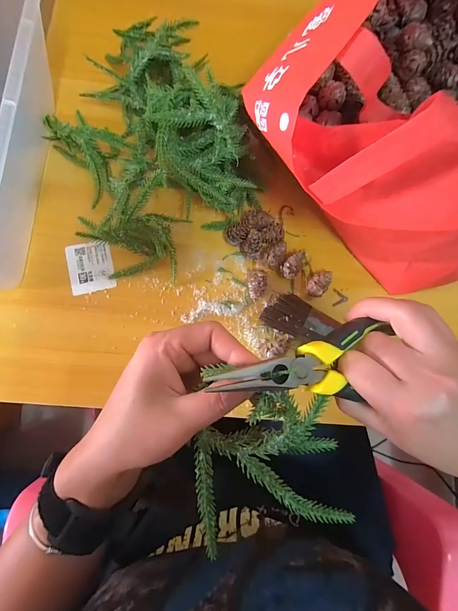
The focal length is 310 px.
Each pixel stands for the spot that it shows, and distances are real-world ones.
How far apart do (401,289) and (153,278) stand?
11.42 inches

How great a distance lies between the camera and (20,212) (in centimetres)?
33.7

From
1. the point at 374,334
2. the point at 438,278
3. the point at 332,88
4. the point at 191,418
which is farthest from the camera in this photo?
the point at 438,278

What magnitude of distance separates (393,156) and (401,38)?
0.196 metres

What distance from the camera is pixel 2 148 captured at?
0.236 m

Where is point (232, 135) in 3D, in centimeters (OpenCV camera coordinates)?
(0.4, -17.0, 31.4)

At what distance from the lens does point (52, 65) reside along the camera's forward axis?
0.392 metres

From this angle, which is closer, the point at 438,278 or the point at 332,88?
the point at 332,88

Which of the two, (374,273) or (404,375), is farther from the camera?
(374,273)

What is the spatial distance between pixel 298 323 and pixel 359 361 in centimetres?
15.5

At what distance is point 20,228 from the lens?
0.341 metres

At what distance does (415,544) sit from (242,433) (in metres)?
0.323

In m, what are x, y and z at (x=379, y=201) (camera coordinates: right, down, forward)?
(0.128, -0.089, 0.268)

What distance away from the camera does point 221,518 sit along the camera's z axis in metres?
0.287

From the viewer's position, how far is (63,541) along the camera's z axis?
19.1 cm

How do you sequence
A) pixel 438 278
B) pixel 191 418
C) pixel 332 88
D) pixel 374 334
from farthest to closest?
pixel 438 278
pixel 332 88
pixel 374 334
pixel 191 418

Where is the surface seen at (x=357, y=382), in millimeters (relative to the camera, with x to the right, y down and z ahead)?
(76, 46, 186)

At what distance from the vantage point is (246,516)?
281 mm

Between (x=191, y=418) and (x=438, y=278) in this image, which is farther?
(x=438, y=278)

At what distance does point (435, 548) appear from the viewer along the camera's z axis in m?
0.341

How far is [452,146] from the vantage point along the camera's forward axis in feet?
0.771

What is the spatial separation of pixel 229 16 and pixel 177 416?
1.783 feet
